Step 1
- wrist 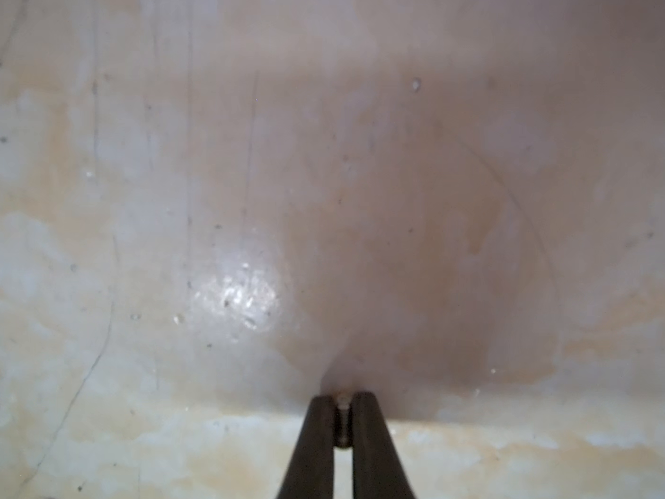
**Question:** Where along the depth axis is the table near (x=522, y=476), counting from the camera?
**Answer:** around 4.2 in

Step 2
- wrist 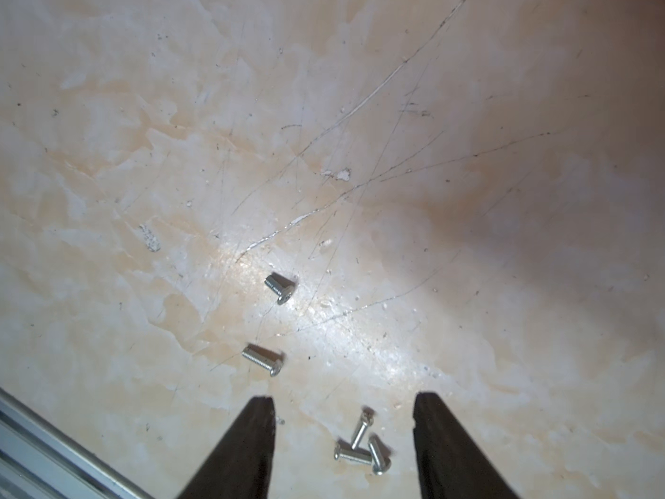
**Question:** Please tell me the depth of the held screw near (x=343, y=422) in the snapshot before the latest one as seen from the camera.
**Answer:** around 3.9 in

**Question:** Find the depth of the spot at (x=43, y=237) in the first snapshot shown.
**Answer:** around 3.5 in

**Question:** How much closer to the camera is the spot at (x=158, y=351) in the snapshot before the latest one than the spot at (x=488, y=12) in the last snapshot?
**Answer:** 1.5 in

